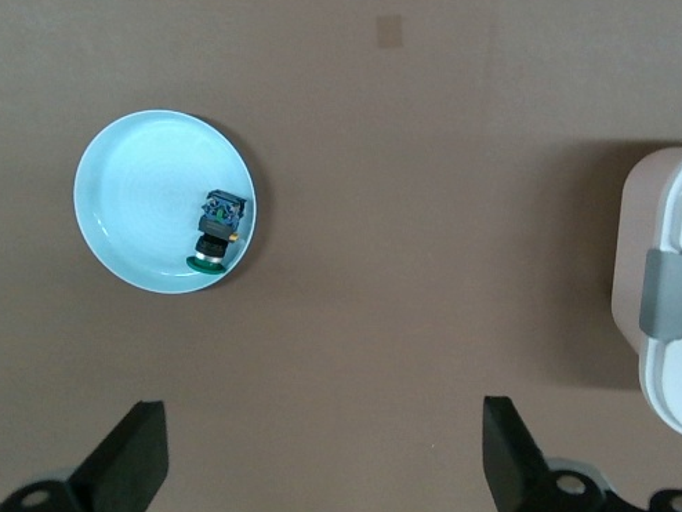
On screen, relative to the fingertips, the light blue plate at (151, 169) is higher.
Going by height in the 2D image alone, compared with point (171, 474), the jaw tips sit higher.
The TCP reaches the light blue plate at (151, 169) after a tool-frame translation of 20.3 centimeters left, 6.7 centimeters up and 38.1 centimeters forward.
